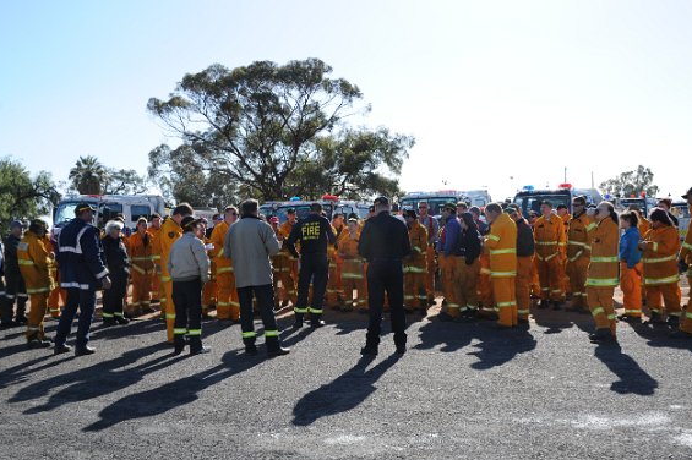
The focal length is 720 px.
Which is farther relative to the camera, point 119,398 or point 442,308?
point 442,308

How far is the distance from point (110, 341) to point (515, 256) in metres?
6.38

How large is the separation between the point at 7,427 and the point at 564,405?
483 cm

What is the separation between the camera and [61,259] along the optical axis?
9.85 metres

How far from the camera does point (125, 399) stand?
6989mm

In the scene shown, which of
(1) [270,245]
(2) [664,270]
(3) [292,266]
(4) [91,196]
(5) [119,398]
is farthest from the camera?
(4) [91,196]

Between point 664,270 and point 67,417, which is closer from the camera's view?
point 67,417

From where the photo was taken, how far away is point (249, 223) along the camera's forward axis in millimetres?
9512

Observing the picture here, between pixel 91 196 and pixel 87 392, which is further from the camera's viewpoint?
pixel 91 196

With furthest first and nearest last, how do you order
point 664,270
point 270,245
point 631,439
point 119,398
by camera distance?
point 664,270 → point 270,245 → point 119,398 → point 631,439

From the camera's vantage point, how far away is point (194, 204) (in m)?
55.9

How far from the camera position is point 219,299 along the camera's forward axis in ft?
42.3

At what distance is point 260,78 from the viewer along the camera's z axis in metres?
47.9

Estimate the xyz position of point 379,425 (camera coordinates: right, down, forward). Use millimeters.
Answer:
(271, 1603, 5904)

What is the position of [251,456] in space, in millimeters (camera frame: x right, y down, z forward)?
(-679, 1635, 5165)

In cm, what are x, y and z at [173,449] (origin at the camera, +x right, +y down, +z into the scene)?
(-129, 164, 535)

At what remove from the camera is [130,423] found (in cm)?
609

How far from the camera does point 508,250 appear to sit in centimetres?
1129

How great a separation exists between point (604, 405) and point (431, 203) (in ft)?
48.2

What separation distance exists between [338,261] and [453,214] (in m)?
3.10

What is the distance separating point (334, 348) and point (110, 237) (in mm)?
5782

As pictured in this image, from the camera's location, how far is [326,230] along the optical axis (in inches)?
478

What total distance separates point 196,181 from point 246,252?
144 feet
